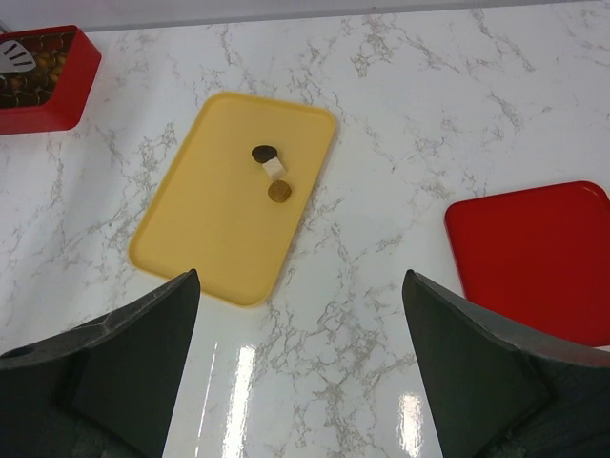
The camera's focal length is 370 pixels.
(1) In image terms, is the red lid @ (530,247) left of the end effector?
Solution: No
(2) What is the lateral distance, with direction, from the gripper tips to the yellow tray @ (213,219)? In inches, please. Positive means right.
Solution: -4.8
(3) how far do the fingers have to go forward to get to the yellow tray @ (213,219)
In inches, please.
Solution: 10.5
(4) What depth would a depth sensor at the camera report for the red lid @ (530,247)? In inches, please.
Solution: 16.8
